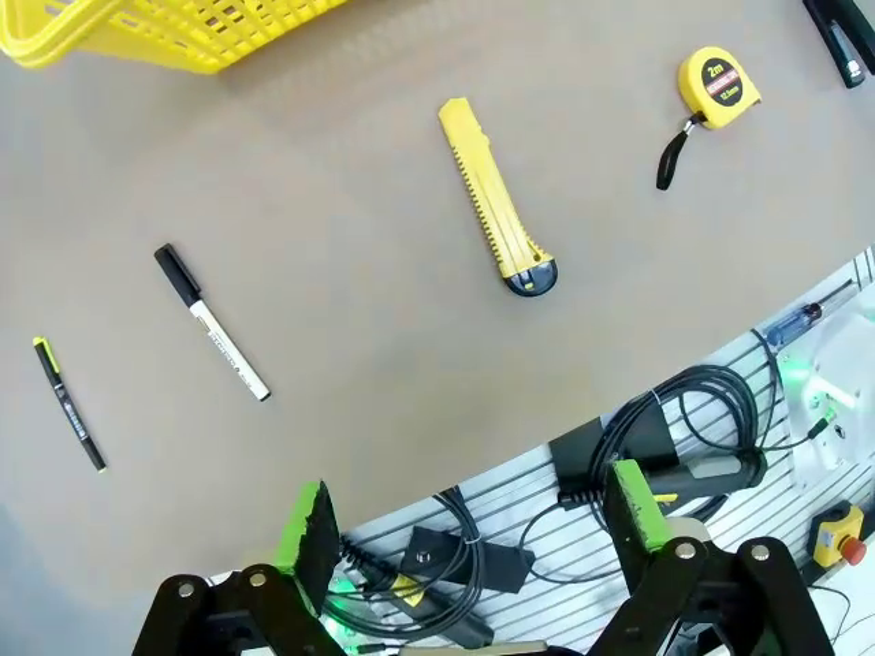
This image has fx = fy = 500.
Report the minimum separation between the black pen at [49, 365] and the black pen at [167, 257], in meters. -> 0.149 meters
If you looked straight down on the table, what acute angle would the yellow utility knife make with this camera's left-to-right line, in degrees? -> 62 degrees
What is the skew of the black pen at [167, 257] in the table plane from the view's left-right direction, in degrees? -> 56 degrees
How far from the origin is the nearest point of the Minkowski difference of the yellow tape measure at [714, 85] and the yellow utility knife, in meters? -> 0.097 meters
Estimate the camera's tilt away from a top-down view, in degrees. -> 11 degrees
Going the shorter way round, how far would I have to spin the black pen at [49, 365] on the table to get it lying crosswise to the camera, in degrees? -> 68 degrees
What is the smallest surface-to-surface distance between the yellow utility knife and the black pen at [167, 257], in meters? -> 0.185 meters
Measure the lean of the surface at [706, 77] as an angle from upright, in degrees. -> 88 degrees
